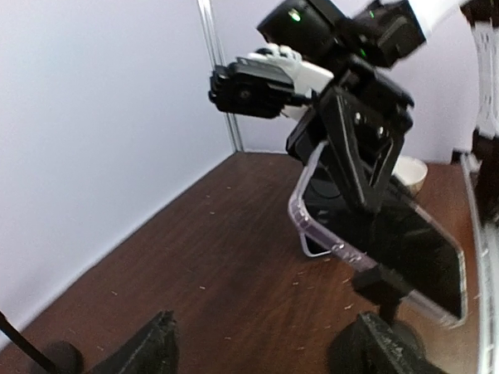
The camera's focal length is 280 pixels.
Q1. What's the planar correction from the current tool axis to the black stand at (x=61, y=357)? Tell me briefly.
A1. Roughly 31.4 centimetres left and 28.0 centimetres down.

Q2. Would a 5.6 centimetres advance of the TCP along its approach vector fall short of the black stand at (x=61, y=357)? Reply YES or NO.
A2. YES

